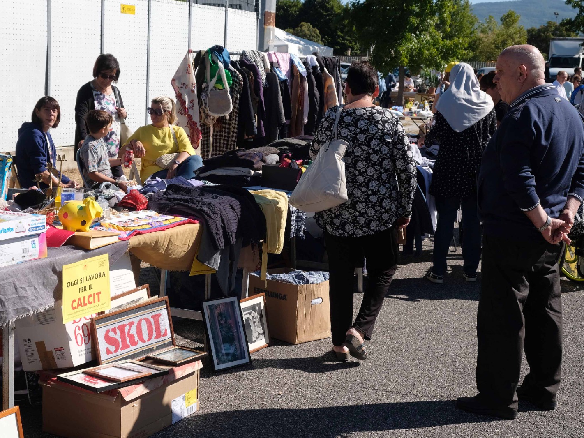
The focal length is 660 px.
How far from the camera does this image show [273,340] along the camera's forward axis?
4556 millimetres

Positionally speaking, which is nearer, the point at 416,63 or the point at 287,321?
the point at 287,321

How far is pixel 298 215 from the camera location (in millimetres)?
4976

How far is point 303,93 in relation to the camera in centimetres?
826

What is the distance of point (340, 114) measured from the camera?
12.9 ft

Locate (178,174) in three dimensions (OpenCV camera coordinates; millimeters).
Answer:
(-951, -373, 5527)

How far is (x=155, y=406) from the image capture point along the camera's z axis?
323 centimetres

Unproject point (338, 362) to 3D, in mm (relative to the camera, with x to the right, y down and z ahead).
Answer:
(296, 914, 4201)

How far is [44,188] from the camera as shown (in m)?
5.22

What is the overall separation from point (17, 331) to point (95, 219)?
0.70 m

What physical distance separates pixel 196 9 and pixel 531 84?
11655 millimetres

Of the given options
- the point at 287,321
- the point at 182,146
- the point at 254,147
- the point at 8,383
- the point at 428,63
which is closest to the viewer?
the point at 8,383

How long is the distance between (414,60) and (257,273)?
15601 mm

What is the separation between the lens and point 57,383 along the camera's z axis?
318cm

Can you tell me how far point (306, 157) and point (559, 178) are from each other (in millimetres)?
3221

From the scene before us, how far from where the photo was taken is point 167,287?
4.87 metres

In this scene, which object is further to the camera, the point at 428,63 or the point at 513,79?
the point at 428,63

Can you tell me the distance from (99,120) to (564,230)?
134 inches

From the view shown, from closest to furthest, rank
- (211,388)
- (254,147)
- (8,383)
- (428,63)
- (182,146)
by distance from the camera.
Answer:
1. (8,383)
2. (211,388)
3. (182,146)
4. (254,147)
5. (428,63)

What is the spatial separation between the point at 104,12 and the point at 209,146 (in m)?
5.35

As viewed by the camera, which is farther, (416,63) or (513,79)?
(416,63)

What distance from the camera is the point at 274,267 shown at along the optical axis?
5.39 meters

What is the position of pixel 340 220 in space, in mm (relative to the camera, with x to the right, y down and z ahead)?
(290, 6, 3980)
